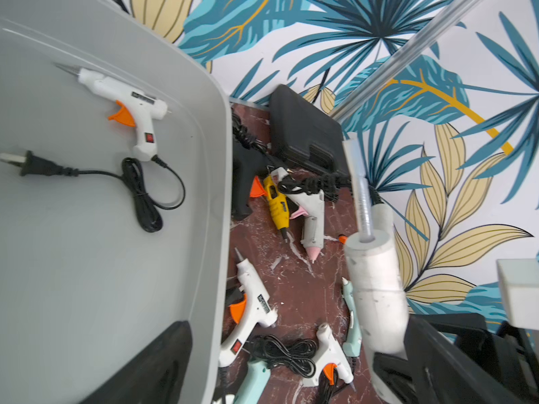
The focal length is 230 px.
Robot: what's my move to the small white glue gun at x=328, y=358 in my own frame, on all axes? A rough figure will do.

Right: 5 cm; down: 31 cm; forward: 17 cm

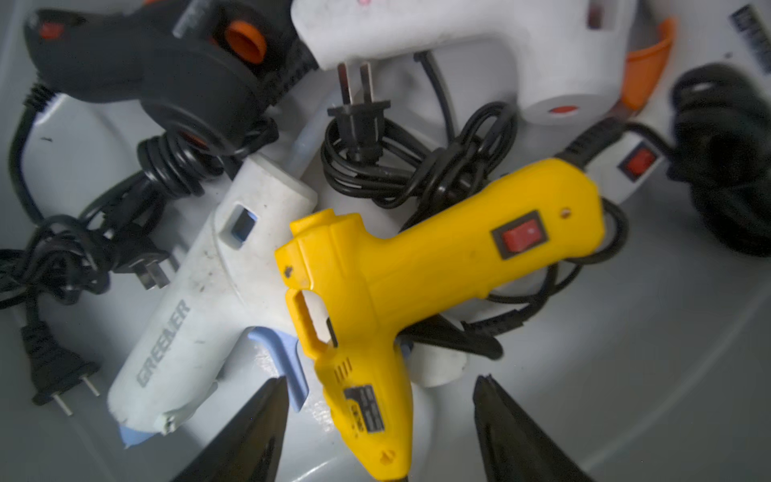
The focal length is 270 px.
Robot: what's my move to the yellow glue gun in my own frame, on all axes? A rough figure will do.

Right: 5 cm; up: 5 cm; forward: 2 cm

